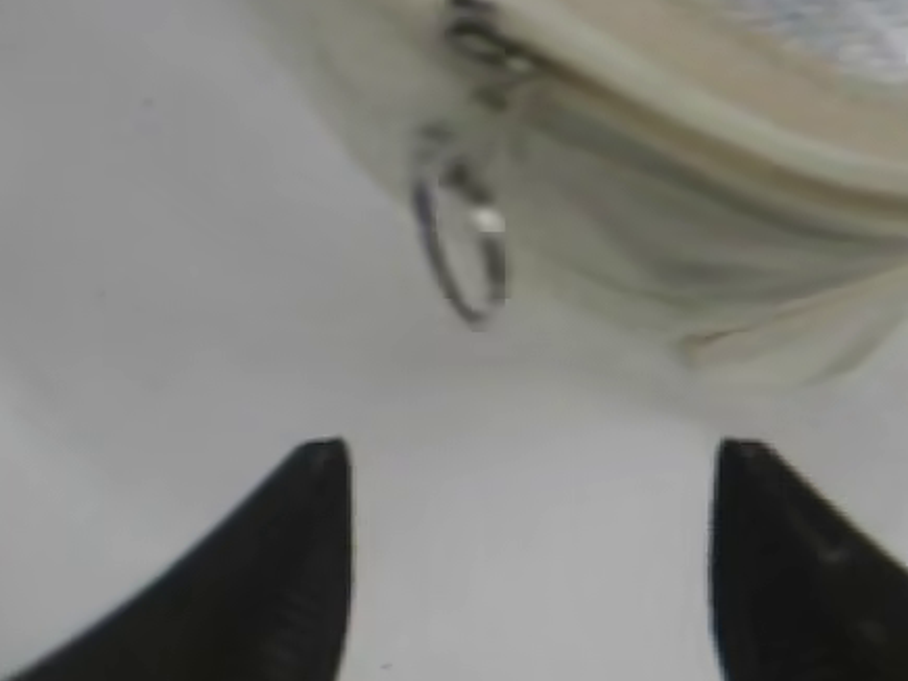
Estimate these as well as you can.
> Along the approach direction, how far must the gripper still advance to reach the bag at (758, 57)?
0.008 meters
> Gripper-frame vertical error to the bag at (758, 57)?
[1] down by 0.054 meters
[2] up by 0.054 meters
[2]
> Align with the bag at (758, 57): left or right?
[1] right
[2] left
[1]
